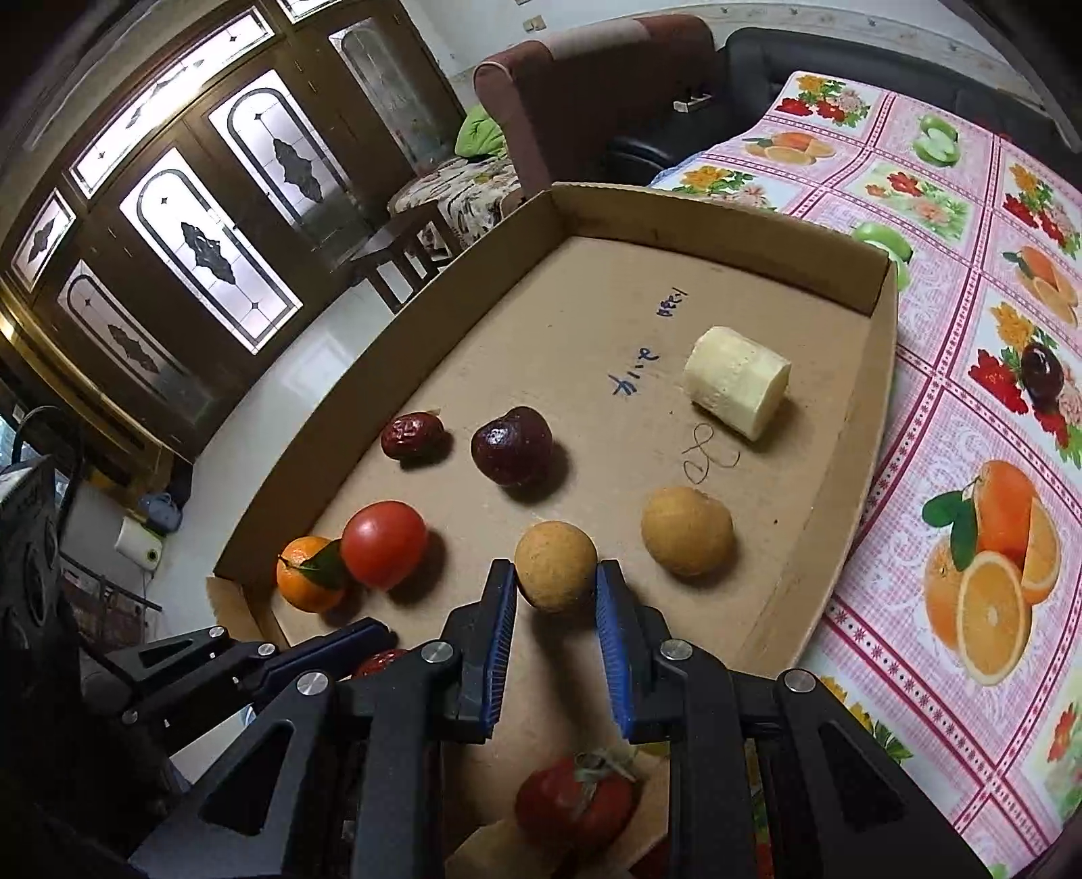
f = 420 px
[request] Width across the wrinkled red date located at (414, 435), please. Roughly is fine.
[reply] 0.02 m
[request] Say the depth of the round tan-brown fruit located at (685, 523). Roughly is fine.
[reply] 0.11 m
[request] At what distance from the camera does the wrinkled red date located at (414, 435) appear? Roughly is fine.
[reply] 0.17 m
